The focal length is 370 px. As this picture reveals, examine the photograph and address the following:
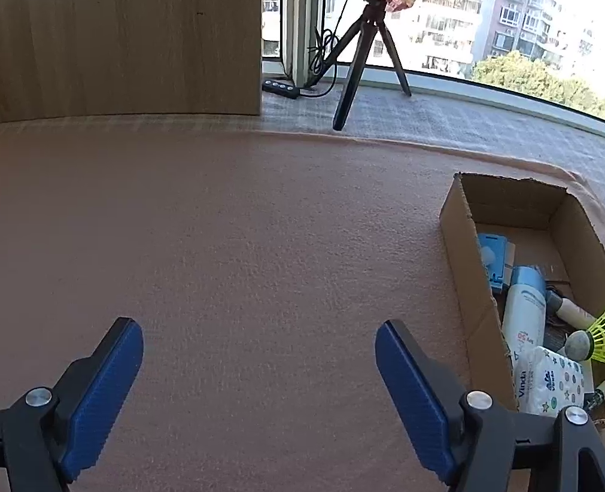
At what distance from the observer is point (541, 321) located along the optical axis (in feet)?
0.892

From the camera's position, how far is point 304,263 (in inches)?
13.48

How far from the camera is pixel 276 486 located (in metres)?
0.216

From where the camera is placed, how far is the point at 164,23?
1.369 feet

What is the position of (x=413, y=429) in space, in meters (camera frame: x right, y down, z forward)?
(0.030, 0.047, 0.084)

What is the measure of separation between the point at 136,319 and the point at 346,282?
0.188 metres

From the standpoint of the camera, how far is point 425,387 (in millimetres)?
83

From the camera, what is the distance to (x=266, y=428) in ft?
0.798

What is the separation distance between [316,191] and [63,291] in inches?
11.21

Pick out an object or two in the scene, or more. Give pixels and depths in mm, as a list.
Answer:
- tripod [358, 62]: 459 mm
- pink cloth [226, 229]: 363 mm

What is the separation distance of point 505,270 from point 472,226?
74mm

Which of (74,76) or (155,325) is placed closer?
(155,325)

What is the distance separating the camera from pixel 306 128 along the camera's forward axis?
0.493 m

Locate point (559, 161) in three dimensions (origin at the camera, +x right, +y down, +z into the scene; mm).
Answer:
(451, -134, 516)

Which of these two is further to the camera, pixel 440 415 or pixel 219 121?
pixel 219 121

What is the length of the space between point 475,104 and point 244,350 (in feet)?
1.967

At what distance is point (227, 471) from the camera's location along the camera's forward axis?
0.719 feet

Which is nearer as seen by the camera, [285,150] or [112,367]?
[112,367]
